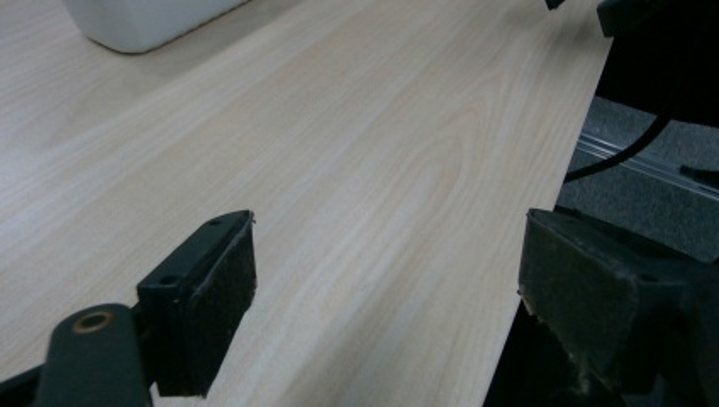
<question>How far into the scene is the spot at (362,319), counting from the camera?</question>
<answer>14.7 cm, roughly.</answer>
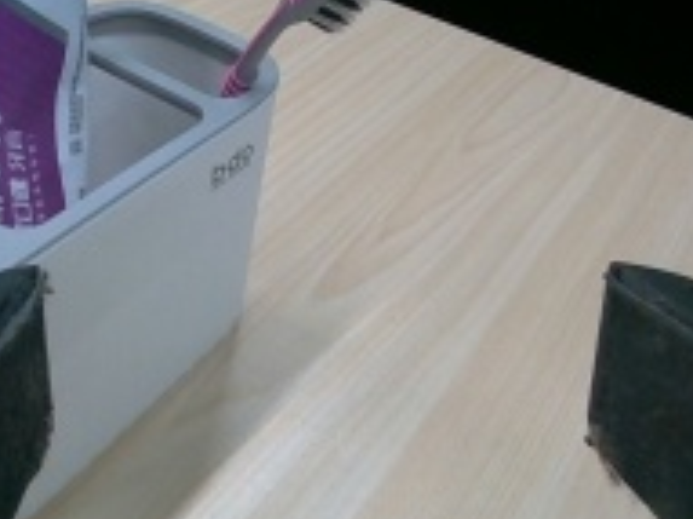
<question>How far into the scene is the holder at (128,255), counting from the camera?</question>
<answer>20.8 cm, roughly.</answer>
